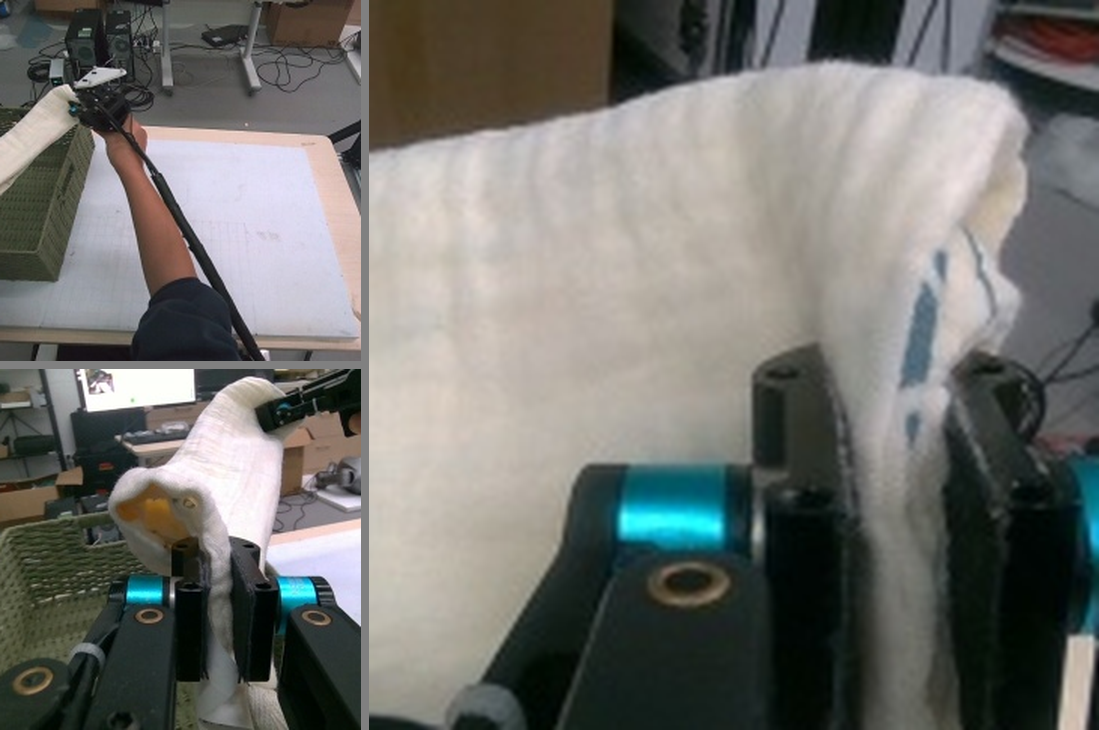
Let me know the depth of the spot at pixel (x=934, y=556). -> 0.09 m
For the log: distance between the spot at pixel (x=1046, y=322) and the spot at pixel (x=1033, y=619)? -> 1.83 m
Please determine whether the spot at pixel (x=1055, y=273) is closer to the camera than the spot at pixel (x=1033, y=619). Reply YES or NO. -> NO
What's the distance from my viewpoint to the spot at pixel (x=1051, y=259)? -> 2.00 m
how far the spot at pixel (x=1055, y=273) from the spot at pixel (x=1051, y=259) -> 0.05 m
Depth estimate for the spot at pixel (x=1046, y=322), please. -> 1.81 m
